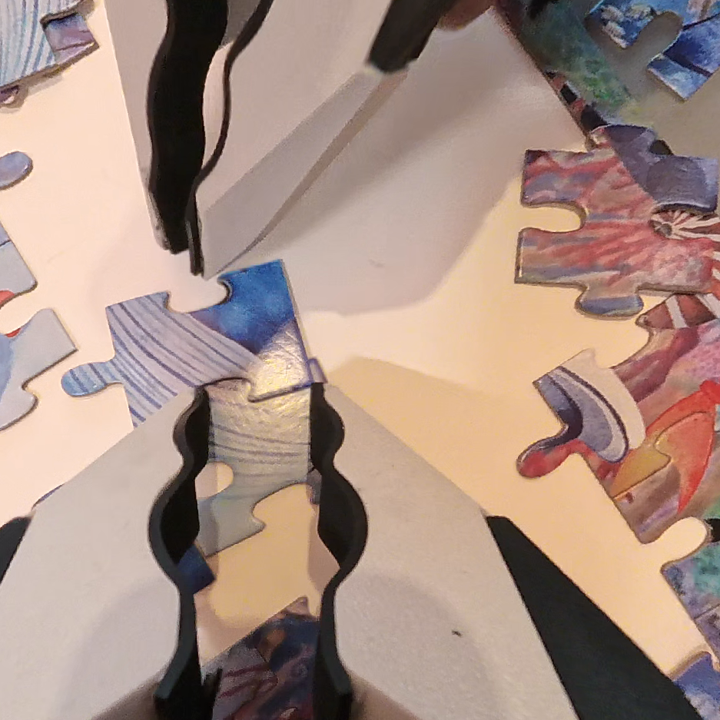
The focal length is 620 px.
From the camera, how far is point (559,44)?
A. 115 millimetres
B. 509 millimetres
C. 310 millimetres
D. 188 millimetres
D
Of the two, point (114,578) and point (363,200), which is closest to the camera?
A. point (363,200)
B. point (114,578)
B
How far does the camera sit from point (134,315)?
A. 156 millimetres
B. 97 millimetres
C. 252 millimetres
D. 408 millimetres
A
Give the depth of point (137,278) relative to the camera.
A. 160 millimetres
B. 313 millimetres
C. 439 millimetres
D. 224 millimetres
A
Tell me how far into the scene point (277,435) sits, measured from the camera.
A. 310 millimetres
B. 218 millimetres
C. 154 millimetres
C
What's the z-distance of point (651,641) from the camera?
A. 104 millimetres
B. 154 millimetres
B
